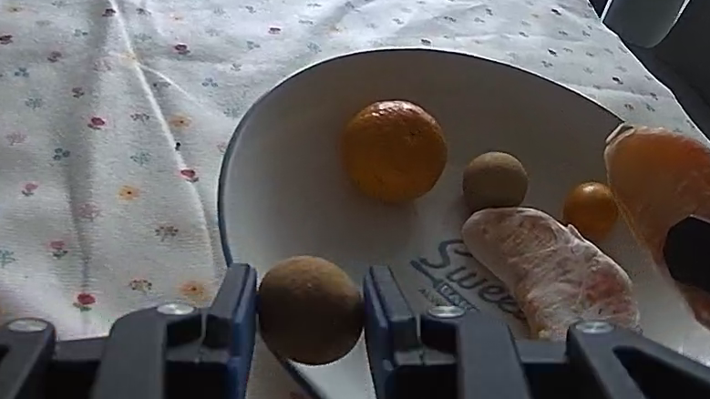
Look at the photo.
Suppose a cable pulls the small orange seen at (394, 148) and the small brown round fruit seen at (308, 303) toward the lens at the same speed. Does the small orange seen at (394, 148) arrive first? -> no
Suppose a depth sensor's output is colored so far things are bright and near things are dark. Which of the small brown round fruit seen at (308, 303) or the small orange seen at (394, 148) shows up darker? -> the small brown round fruit
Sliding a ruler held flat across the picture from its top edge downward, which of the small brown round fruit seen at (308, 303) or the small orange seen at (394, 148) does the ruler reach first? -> the small orange
